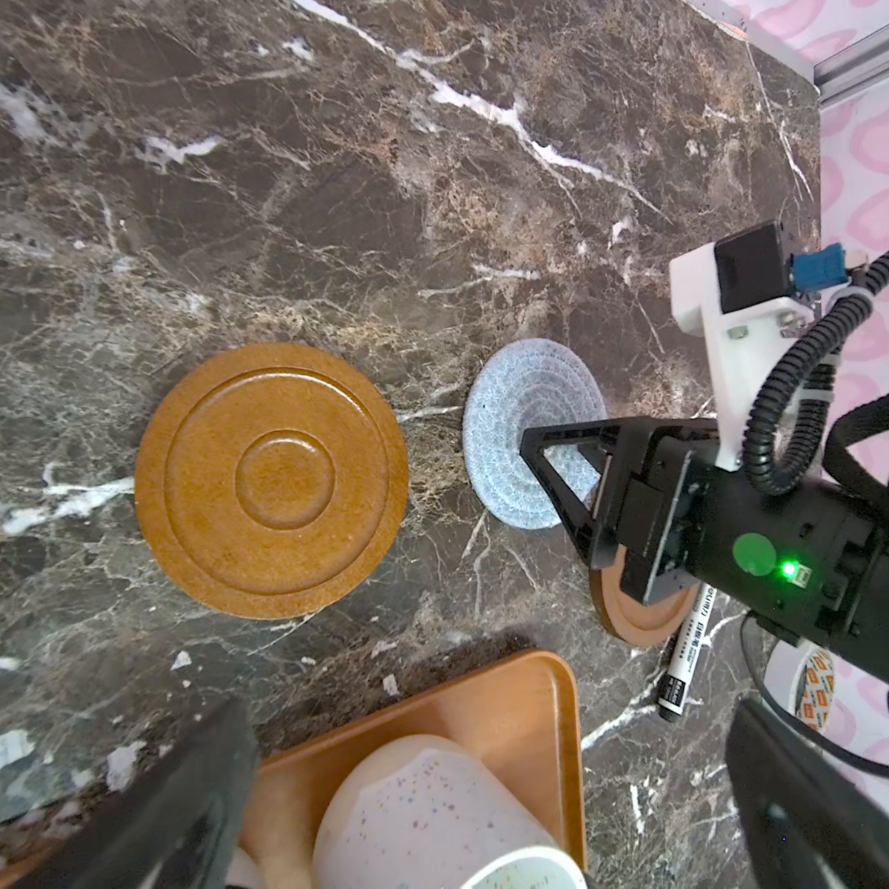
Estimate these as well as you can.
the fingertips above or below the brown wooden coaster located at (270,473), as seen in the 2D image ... below
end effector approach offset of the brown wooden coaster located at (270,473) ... 0.120 m
